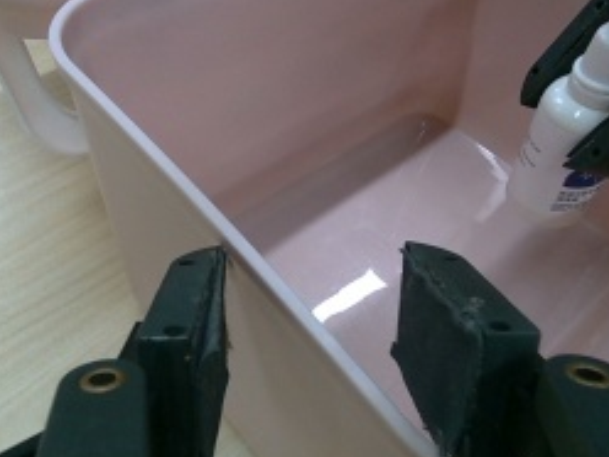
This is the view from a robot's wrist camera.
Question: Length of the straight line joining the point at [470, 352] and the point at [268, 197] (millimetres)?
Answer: 202 mm.

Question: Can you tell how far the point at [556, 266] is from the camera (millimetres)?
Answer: 264 mm.

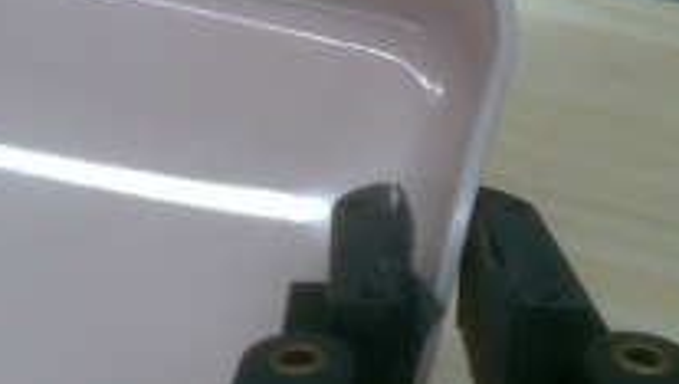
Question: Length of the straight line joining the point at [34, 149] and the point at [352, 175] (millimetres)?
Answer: 81 mm.

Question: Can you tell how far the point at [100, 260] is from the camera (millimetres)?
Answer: 170 mm.

